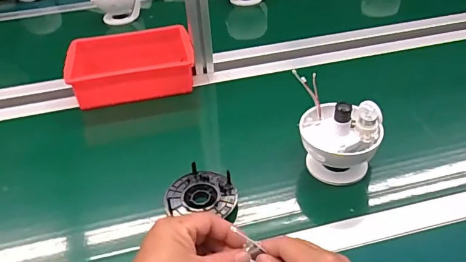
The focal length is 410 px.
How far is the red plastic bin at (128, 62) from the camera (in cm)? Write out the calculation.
Opposite edges: (63, 77), (194, 57)
Real size ≈ 27.9 cm
Size in pixels = √((194 − 63)² + (77 − 57)²) = 133 px
Distance from the camera = focal length × real size / size in pixels = 410 × 27.9 / 133 = 86.0 cm
